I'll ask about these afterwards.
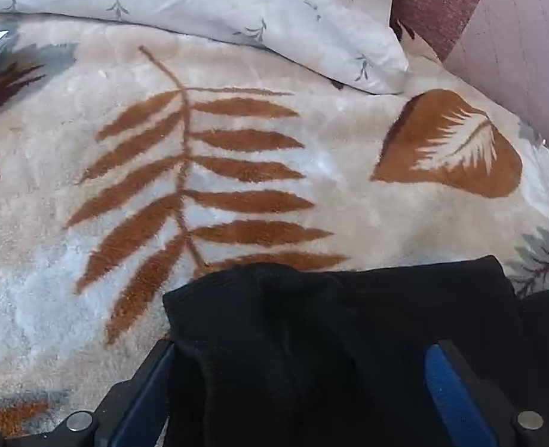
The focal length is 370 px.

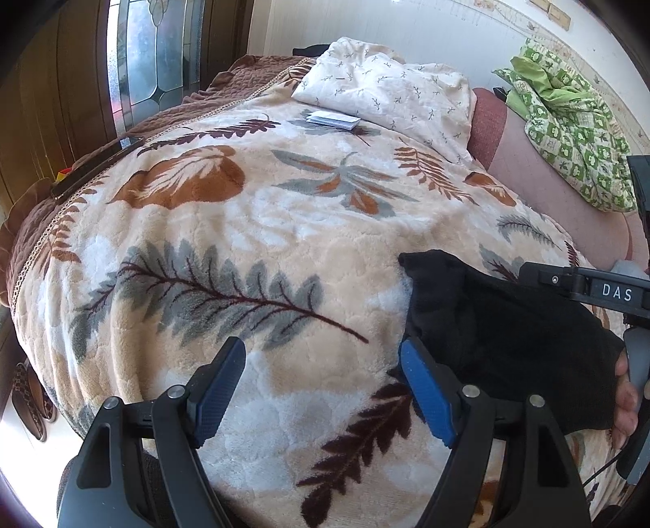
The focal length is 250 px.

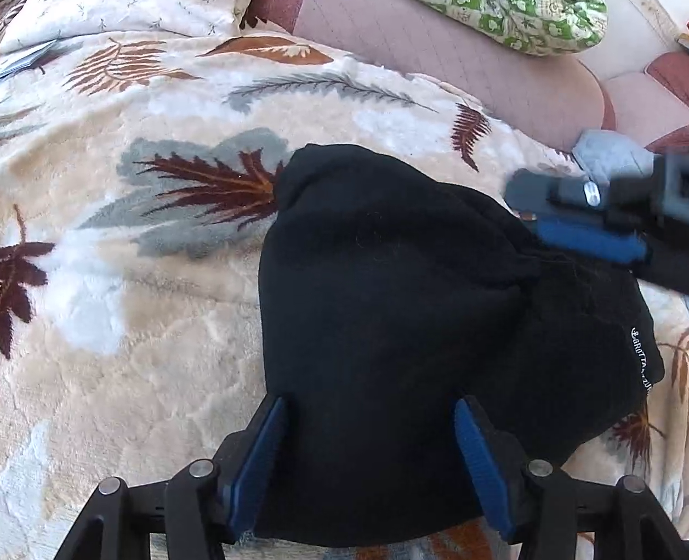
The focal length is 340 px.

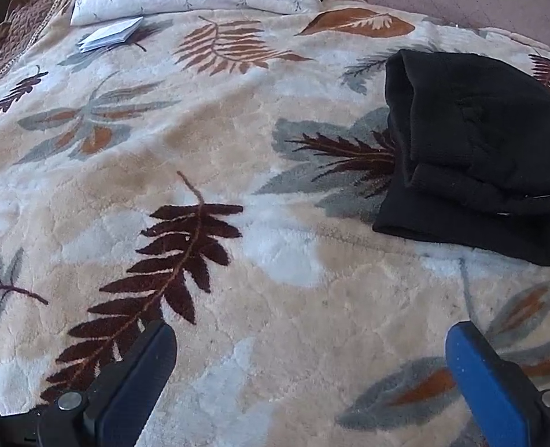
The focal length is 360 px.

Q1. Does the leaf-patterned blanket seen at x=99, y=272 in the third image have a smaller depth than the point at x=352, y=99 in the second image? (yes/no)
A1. yes

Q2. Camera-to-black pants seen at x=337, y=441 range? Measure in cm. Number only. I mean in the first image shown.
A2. 10

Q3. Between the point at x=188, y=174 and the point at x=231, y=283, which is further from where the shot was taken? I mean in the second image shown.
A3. point at x=188, y=174

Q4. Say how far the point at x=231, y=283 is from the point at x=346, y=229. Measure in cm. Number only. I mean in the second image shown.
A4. 9

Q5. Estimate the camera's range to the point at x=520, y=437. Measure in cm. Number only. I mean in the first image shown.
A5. 5

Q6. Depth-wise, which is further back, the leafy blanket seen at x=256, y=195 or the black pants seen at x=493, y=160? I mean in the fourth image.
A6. leafy blanket

